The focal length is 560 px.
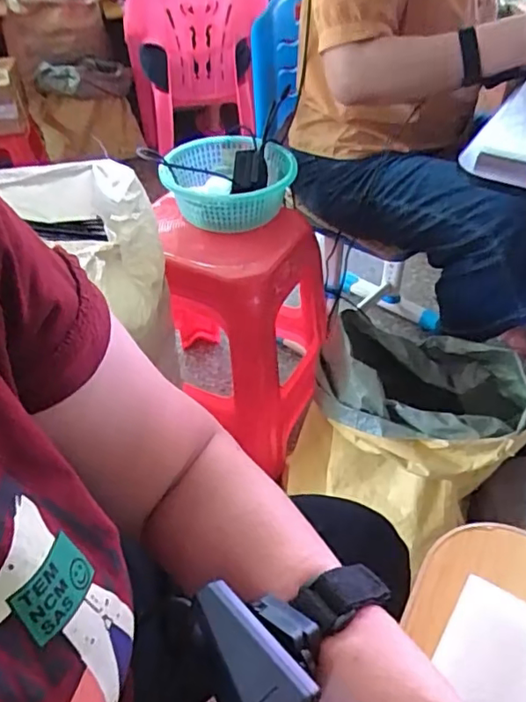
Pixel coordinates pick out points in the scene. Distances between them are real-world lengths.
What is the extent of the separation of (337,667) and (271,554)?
62mm

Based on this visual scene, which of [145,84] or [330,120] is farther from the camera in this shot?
[145,84]

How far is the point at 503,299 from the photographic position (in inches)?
38.08

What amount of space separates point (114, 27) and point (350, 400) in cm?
203.0

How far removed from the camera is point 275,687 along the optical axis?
228 mm

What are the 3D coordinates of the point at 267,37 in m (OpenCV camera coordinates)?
(0.010, -0.644, 1.155)

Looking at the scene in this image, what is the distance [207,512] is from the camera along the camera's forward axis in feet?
1.023

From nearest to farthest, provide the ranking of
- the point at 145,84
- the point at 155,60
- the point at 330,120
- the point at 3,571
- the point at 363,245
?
the point at 3,571 < the point at 330,120 < the point at 363,245 < the point at 155,60 < the point at 145,84

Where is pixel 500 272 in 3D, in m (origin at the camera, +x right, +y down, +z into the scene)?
(0.392, -0.130, 0.930)

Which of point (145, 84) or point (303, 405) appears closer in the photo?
point (303, 405)

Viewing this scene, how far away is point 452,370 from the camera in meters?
1.026

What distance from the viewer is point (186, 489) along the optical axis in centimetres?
32.4

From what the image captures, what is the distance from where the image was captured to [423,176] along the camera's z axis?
94.3 centimetres

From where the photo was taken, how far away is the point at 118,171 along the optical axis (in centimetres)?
86.8

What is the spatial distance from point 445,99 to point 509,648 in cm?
82.5

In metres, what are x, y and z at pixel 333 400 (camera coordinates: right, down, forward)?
(0.113, 0.080, 0.901)

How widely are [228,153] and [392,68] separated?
38.9 centimetres

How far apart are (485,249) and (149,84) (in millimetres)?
1723

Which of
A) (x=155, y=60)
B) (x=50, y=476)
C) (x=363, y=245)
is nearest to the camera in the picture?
(x=50, y=476)

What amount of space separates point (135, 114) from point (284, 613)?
97.12 inches

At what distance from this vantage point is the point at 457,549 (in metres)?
0.343

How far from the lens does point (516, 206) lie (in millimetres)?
855

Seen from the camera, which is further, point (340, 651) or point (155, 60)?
point (155, 60)
